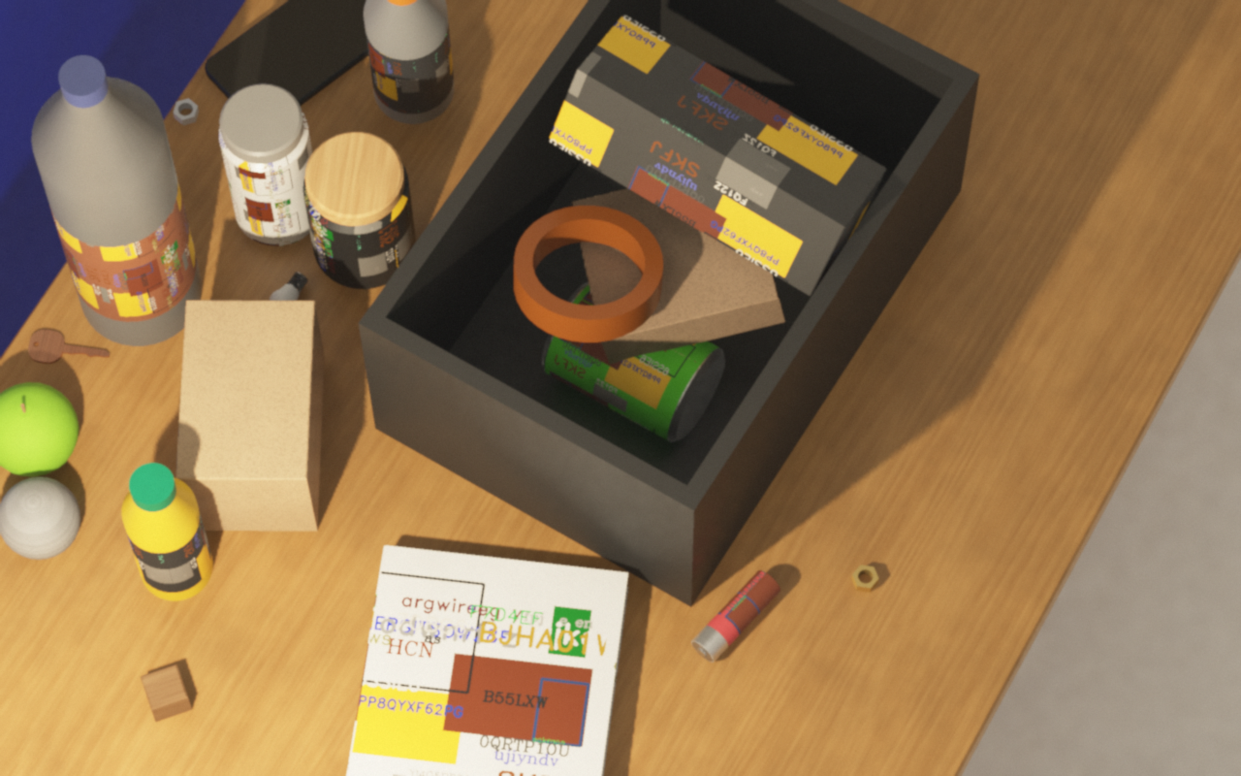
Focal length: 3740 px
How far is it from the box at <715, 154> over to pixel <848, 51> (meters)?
Approx. 0.17 m.
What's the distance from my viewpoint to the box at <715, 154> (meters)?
Approx. 2.49 m.
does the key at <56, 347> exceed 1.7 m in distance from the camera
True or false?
True.
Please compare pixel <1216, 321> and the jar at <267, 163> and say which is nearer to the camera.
The jar at <267, 163>.
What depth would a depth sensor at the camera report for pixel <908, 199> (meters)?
Approx. 2.56 m.
